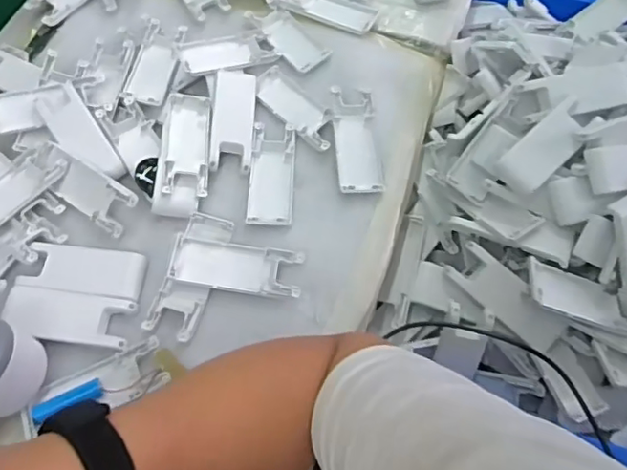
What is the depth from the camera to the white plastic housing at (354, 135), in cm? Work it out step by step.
Edge pixels: (345, 91), (358, 194)
Physical size across the view ≈ 9.6 cm
Size in the image = √((358 - 345)² + (194 - 91)²) = 104 px
Focal length ≈ 590 px
Distance = focal length × physical size / size in the image = 590 × 9.6 / 104 = 54.5 cm
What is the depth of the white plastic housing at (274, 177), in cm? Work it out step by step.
Edge pixels: (284, 127), (277, 226)
Physical size across the view ≈ 9.0 cm
Size in the image = √((284 - 277)² + (226 - 127)²) = 99 px
Distance = focal length × physical size / size in the image = 590 × 9.0 / 99 = 53.6 cm
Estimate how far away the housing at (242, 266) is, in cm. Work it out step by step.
Edge pixels: (168, 270), (299, 290)
Physical size across the view ≈ 10.9 cm
Size in the image = √((299 - 168)² + (290 - 270)²) = 133 px
Distance = focal length × physical size / size in the image = 590 × 10.9 / 133 = 48.4 cm
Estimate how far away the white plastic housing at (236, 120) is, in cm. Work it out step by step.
Edge pixels: (246, 73), (243, 170)
Physical size across the view ≈ 9.2 cm
Size in the image = √((246 - 243)² + (170 - 73)²) = 97 px
Distance = focal length × physical size / size in the image = 590 × 9.2 / 97 = 56.0 cm
